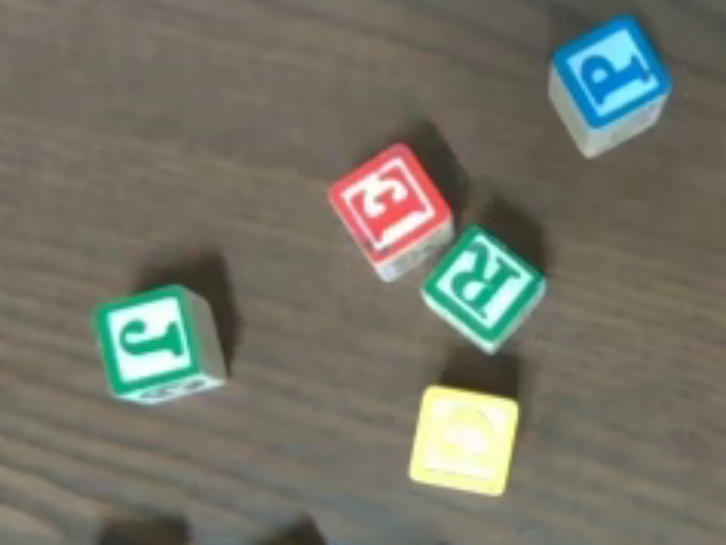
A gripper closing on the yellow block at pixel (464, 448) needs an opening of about 3.0 cm.
